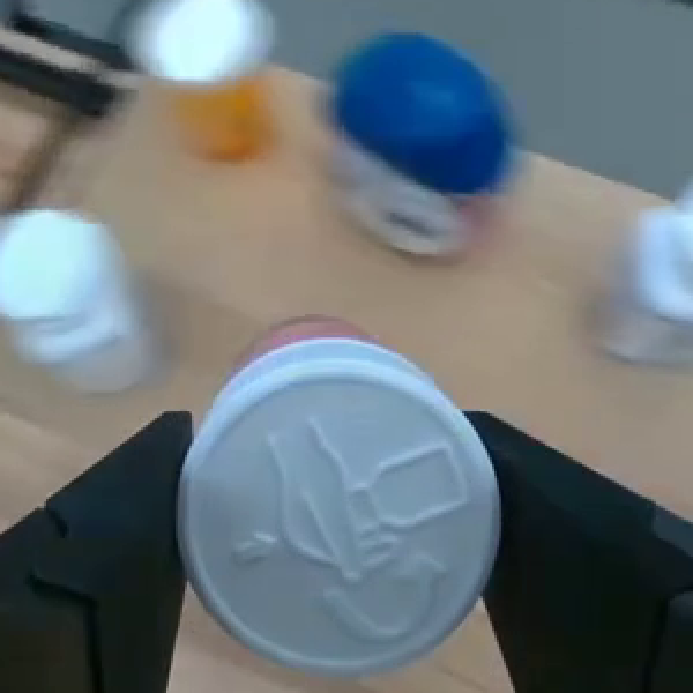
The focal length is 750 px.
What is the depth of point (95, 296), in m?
0.249
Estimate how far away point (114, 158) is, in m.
0.357
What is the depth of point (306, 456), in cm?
8.8
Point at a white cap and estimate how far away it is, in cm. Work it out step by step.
Location: (338, 525)
Edges: (220, 397), (452, 629)
Span in pixels = √((452 − 220)² + (629 − 397)²) = 328 px
Actual span ≈ 3.9 cm
Depth = focal length × actual span ÷ span in pixels = 750 × 3.9 ÷ 328 = 8.9 cm
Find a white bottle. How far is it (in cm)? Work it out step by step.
Location: (49, 276)
Edges: (11, 323), (128, 278)
Span in pixels = √((128 − 11)² + (323 − 278)²) = 125 px
Actual span ≈ 4.2 cm
Depth = focal length × actual span ÷ span in pixels = 750 × 4.2 ÷ 125 = 25.2 cm
